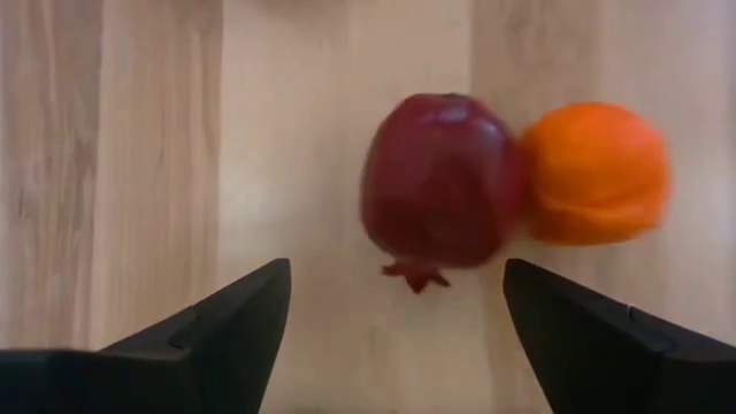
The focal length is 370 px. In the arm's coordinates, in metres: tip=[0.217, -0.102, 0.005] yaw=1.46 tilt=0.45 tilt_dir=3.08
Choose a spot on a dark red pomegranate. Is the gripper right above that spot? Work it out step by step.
Dark red pomegranate: pixel (443, 182)
Spot straight below the gripper: (400, 271)
Error right in the image ≈ 0.008 m
Error up in the image ≈ 0.024 m
Image right, in the arm's axes = (cos(yaw), sin(yaw)) = (cos(1.46), sin(1.46)) = (0.111, 0.994)
Image up, in the arm's axes = (-sin(yaw), cos(yaw)) = (-0.994, 0.111)
Move = error right × image right + error up × image up = 0.008 × (0.111, 0.994) + 0.024 × (-0.994, 0.111) = (-0.023, 0.011) m
Goal = tip + move = (0.217, -0.102) + (-0.023, 0.011) = (0.194, -0.091) m
Length of the move = √((-0.023)² + 0.011²) = 0.025 m
Lined up (within 0.02 m)? 0.025 ≥ 0.02, so no
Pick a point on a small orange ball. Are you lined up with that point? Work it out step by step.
Small orange ball: pixel (596, 173)
Spot straight below the gripper: (400, 271)
Error right in the image ≈ 0.048 m
Error up in the image ≈ 0.028 m
Image right, in the arm's axes = (cos(yaw), sin(yaw)) = (cos(1.46), sin(1.46)) = (0.111, 0.994)
Image up, in the arm's axes = (-sin(yaw), cos(yaw)) = (-0.994, 0.111)
Move = error right × image right + error up × image up = 0.048 × (0.111, 0.994) + 0.028 × (-0.994, 0.111) = (-0.023, 0.051) m
Goal = tip + move = (0.217, -0.102) + (-0.023, 0.051) = (0.194, -0.051) m
Length of the move = √((-0.023)² + 0.051²) = 0.056 m
Lined up (within 0.02 m)? 0.056 ≥ 0.02, so no
